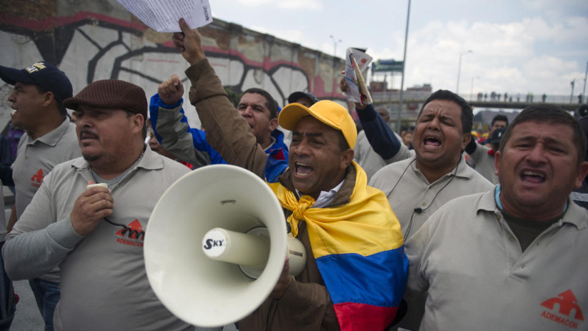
Could you figure out which of the yellow baseball cap @ column 323, row 116 and the brown jacket sleeve is farther away?
Answer:
The farther one is the brown jacket sleeve.
